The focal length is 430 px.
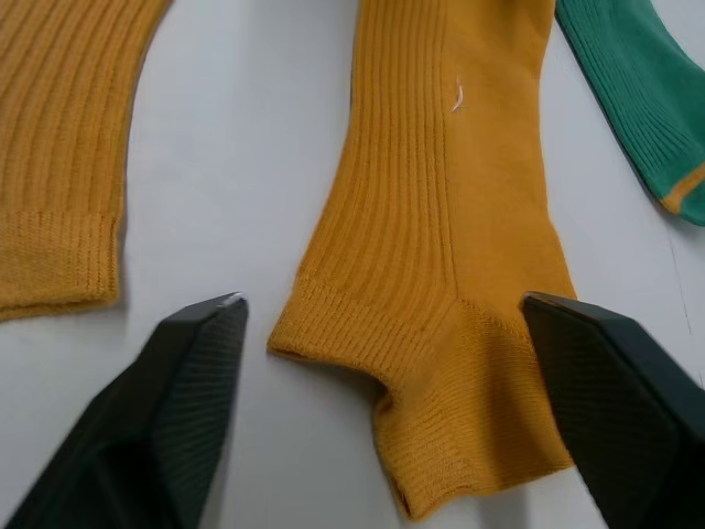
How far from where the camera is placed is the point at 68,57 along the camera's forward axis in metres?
0.100

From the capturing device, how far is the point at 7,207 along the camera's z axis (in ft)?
0.280

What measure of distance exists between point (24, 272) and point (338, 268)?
6.5 centimetres

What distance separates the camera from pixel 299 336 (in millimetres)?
96

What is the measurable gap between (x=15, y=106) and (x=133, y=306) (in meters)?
0.051

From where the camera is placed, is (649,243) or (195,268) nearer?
(195,268)

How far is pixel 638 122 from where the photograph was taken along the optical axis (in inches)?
8.61

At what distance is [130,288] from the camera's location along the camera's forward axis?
0.313ft

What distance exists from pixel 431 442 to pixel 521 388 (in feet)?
0.093

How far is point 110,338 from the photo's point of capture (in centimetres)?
9.0

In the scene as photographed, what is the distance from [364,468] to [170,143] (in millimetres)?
93

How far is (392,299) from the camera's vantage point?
105mm

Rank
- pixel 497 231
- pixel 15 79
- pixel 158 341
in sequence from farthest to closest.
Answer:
pixel 497 231 > pixel 15 79 > pixel 158 341

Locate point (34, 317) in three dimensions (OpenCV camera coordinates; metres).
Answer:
(-0.064, 0.011, 0.086)

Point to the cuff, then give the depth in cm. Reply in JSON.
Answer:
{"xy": [442, 364], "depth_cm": 10.4}

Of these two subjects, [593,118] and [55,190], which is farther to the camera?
[593,118]

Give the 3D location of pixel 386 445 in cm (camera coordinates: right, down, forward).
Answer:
(0.8, 4.1, 9.7)

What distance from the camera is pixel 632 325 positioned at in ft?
0.237
